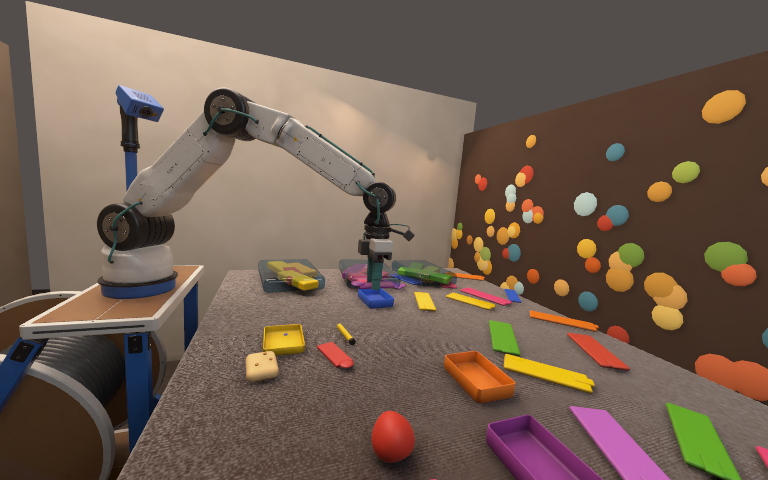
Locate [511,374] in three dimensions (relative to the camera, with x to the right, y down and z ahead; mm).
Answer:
(317, 334, 739)

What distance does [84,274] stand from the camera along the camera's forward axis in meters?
1.69

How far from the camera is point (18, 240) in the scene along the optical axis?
1710mm

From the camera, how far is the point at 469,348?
853mm

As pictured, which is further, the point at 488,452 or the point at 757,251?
the point at 757,251

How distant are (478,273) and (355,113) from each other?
4.701 feet

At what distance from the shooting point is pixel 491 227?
2041 mm

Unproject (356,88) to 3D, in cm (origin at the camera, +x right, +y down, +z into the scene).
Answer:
(-18.8, -103.5, 203.2)

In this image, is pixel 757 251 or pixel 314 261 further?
pixel 314 261

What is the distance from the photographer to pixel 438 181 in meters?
2.37

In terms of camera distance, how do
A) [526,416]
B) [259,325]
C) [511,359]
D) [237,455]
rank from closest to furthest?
[237,455] < [526,416] < [511,359] < [259,325]

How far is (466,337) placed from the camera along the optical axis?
3.022 ft

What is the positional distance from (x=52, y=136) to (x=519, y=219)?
8.548 ft

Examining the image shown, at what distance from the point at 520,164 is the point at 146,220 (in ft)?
6.06

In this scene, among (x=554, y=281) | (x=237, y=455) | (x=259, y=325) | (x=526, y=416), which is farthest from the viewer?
(x=554, y=281)

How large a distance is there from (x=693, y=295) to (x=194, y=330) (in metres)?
1.87

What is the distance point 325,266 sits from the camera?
2.16m

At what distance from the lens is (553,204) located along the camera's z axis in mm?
1604

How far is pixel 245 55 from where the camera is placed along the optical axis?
1781mm

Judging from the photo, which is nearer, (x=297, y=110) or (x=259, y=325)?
(x=259, y=325)

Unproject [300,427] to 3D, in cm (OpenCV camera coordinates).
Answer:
(-14.6, 32.8, 52.0)

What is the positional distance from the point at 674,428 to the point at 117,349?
1590 mm

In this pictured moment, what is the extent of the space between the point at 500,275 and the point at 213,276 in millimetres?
1870
